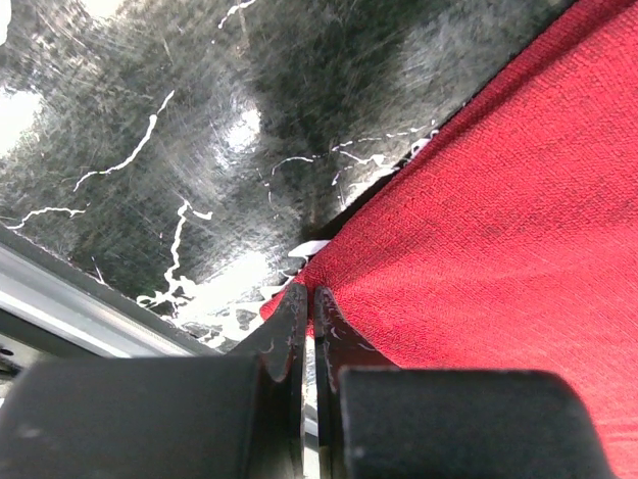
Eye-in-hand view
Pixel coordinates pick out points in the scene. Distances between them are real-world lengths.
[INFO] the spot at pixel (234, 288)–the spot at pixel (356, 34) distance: 10.8 cm.
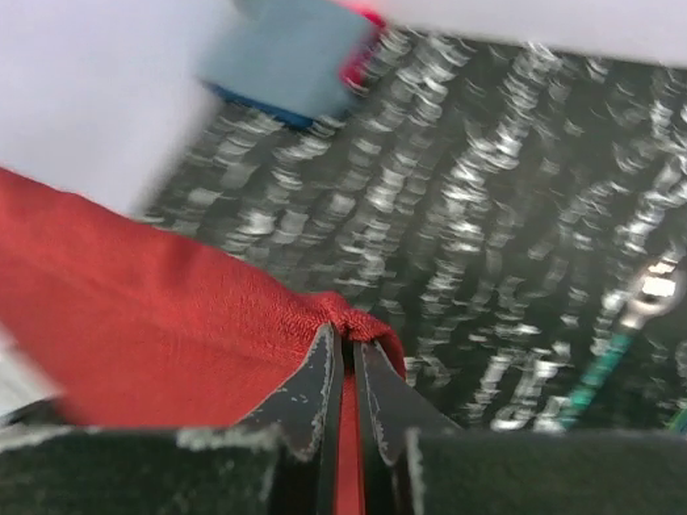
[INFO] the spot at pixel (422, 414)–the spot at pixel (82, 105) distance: 87.1 cm.
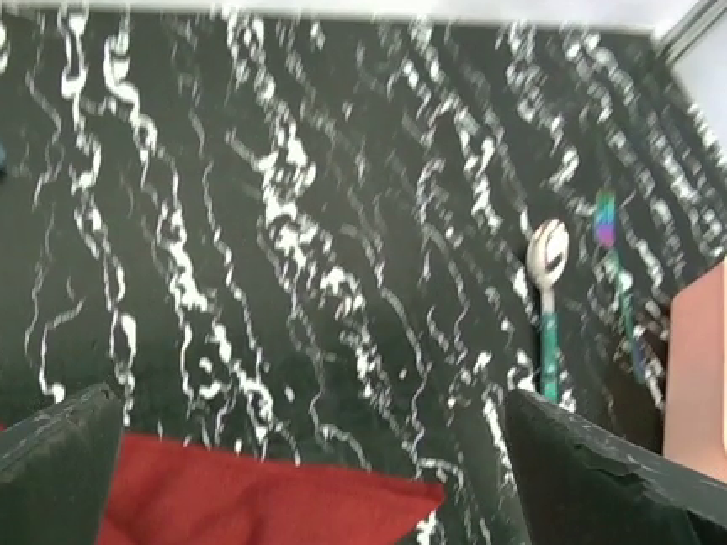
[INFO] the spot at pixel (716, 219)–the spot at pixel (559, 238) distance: 26.9 cm.
